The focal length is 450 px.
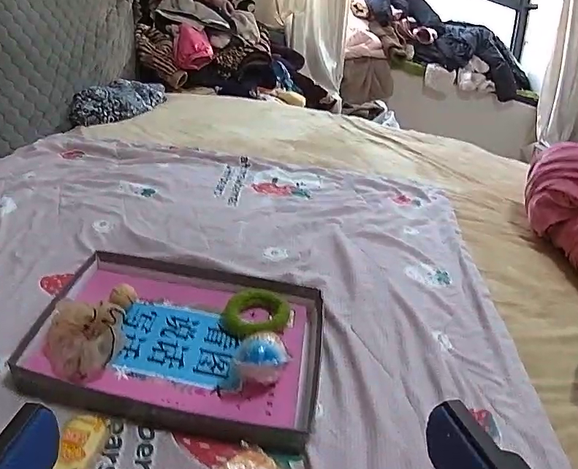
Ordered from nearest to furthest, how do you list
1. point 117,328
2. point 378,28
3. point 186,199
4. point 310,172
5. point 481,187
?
point 117,328 → point 186,199 → point 310,172 → point 481,187 → point 378,28

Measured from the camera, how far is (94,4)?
4.449ft

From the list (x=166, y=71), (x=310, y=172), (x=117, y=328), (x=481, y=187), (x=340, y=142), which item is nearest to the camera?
(x=117, y=328)

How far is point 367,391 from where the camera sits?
1.462 feet

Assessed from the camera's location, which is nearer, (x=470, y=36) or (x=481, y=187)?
(x=481, y=187)

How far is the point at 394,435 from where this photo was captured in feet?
1.302

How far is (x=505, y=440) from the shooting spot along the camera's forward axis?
0.401 m

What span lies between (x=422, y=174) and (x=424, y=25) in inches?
82.14

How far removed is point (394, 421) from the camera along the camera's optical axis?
16.40 inches

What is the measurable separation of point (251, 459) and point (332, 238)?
1.423 ft

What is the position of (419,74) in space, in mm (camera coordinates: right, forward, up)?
(851, 2702, 1039)

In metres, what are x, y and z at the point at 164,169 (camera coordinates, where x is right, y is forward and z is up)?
(-0.254, 0.897, 0.138)

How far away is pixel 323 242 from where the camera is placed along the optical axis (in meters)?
0.703

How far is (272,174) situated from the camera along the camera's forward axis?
960 millimetres

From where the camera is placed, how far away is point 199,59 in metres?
1.726

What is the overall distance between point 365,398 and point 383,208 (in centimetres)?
50.8

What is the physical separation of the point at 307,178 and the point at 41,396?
2.360 feet

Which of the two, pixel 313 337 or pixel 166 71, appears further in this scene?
pixel 166 71

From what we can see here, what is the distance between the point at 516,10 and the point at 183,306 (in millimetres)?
3682

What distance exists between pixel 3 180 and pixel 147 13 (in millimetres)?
1398

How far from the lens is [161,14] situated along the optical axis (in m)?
1.819

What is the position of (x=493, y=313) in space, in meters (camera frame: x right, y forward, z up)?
(0.310, 0.620, -0.111)

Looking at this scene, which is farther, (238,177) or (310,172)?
(310,172)
